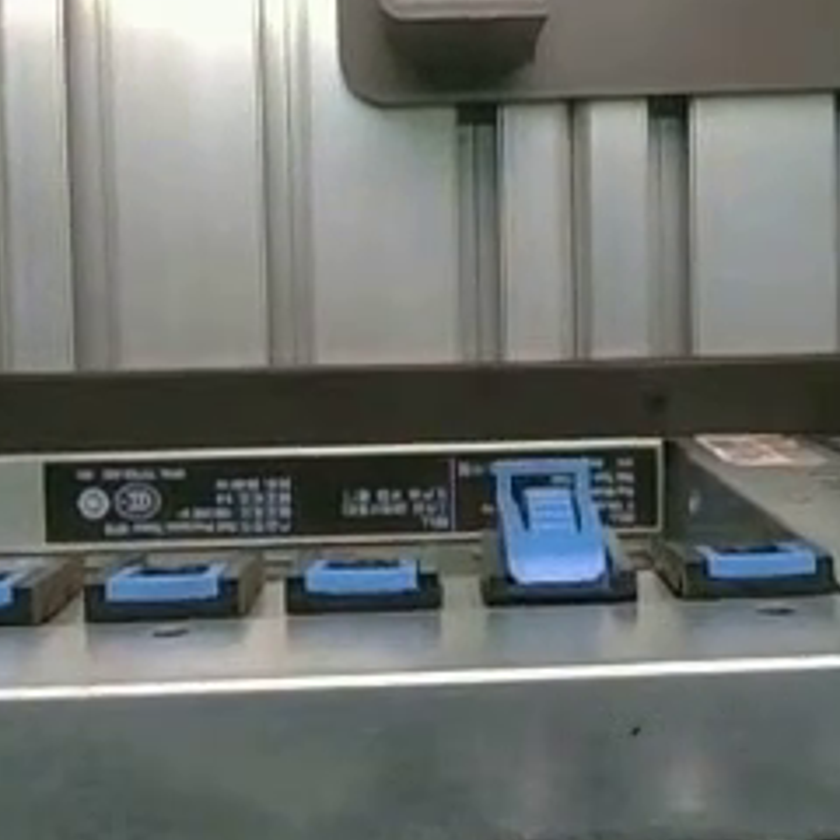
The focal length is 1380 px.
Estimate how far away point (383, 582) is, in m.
0.143
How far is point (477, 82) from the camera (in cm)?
28.8
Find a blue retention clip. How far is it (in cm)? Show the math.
Position in the image: (176, 589)
Edges: (85, 591), (260, 591)
Span in pixels = 260 - 85 = 175 px
True span ≈ 1.8 cm
Depth = focal length * true span / span in pixels = 1380 * 1.8 / 175 = 14.2 cm
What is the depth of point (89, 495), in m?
0.272
